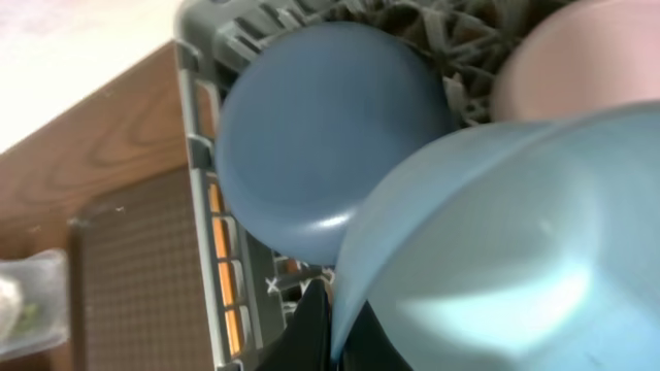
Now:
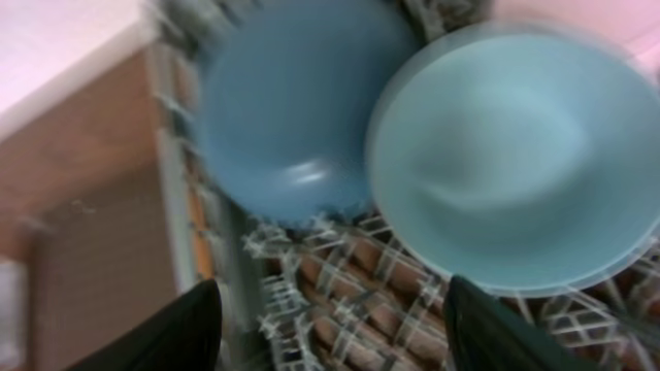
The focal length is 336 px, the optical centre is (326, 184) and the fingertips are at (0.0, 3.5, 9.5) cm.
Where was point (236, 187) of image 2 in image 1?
[254, 229]
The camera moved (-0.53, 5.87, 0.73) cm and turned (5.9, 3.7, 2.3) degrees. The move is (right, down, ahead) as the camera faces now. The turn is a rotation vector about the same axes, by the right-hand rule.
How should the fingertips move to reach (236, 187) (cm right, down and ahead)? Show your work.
Match in image 1: (254, 229)
Lens distortion: small
Without the rotation = (254, 229) rotated by (-5.9, -3.7, -2.3) degrees = (232, 269)
Shift in y = 269 - 187 = 82 px
Pixels from centre = 269 - 184 = 85 px
Depth = (focal length × move down - pixels from centre × move ahead) / shift = (336 × 5.87 - 85 × 0.73) / 82 = (1972.32 - 62.05) / 82 = 1910.27 / 82 = 23.3 cm
Right of the camera = (x - centre x) × depth / focal length = (236 - 326) × 23.3 / 336 = -6.2 cm
Down from the camera = (y - centre y) × depth / focal length = (187 - 184) × 23.3 / 336 = 0.2 cm
From the fingertips = (right, down, depth) - fingertips = (-6.2, 0.2, 23.3) - (0.0, 3.5, 9.5) = (-6.2, -3.3, 13.8) cm
Would closing now pinch that exact spot? no
